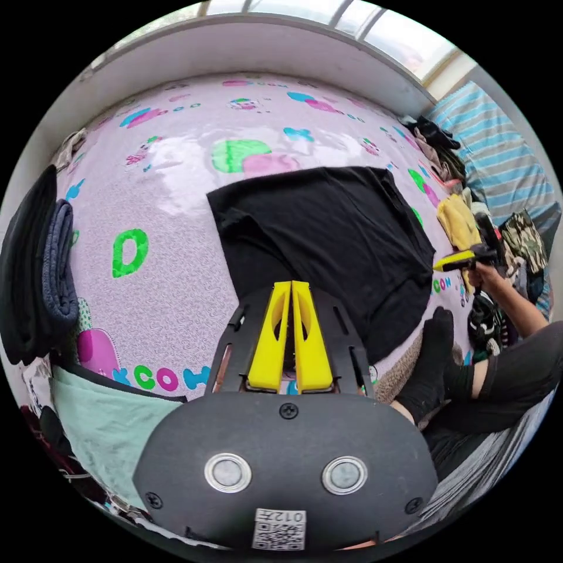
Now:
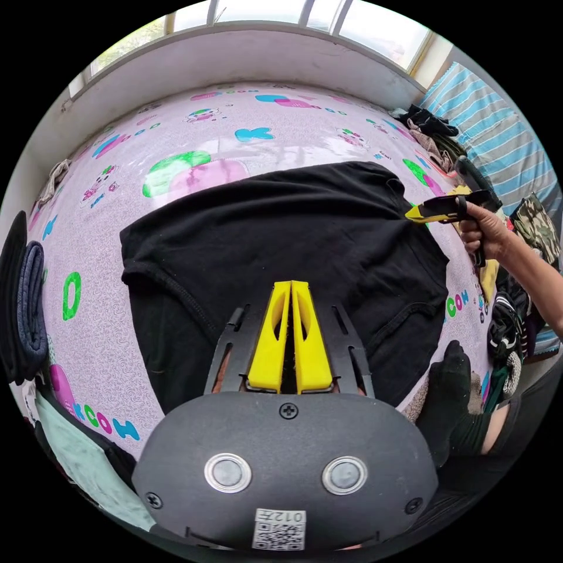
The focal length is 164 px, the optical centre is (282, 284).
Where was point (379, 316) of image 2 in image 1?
[391, 279]
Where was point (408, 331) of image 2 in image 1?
[407, 293]
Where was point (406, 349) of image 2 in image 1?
[406, 304]
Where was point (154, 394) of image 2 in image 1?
hidden
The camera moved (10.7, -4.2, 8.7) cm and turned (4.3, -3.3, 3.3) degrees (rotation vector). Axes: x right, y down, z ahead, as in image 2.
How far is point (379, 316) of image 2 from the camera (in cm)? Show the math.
Same point in image 1: (391, 279)
Lens distortion: too large to triangulate
Depth by eye ≈ 18.0 cm
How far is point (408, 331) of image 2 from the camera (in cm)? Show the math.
Same point in image 1: (407, 293)
Lens distortion: too large to triangulate
Depth by eye ≈ 18.1 cm
